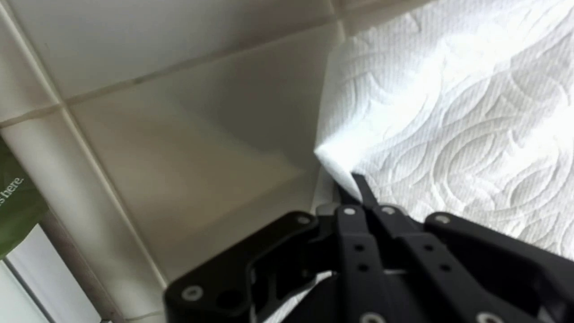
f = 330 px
How far off is the white embossed paper towel at (476, 148) from whoever took this picture? Use a full sentence.
From the lens, the white embossed paper towel at (476, 148) is about 153 millimetres away.
What's the length of the vector from the white embossed paper towel at (476, 148) to pixel (323, 298)? Use a full sentence.
The 3D distance between the white embossed paper towel at (476, 148) and pixel (323, 298) comes to 111 millimetres.
please estimate depth for pixel (237, 72)
Use a full sentence.
The camera sees pixel (237, 72) at a depth of 155 millimetres.
distance pixel (413, 125) and pixel (280, 139)
Use a full sentence.
distance from pixel (413, 125) to pixel (280, 139) is roughly 64 millimetres
200 millimetres: is pixel (323, 298) farther than that from the camera? (Y/N)
N
Which object lies further away from the lens, pixel (119, 149) or pixel (413, 125)? Use a full sentence.
Of the pair pixel (119, 149) and pixel (413, 125), the one farther out is pixel (119, 149).
what depth is pixel (16, 137) at
Use a full sentence.
From the viewpoint of this photo, pixel (16, 137) is 189 millimetres away.
